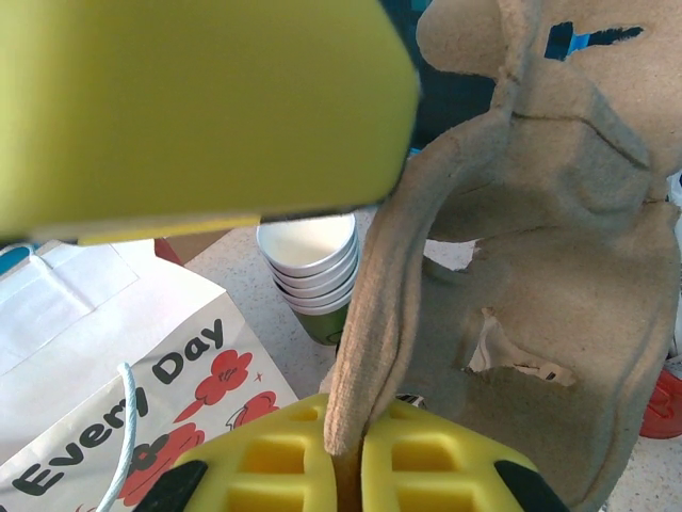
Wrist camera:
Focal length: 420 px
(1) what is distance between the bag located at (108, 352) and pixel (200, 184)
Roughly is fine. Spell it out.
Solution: Three hundred nineteen millimetres
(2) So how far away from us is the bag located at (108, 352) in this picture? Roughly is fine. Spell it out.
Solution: Three hundred nine millimetres
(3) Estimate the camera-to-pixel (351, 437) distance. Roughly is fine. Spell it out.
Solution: Sixty-six millimetres
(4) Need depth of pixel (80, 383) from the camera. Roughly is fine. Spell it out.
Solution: Two hundred ninety-four millimetres
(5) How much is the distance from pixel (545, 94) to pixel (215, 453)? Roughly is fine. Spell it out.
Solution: Eighty-seven millimetres
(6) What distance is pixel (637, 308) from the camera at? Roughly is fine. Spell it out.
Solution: One hundred ten millimetres
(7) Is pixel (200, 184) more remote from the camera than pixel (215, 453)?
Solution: Nope
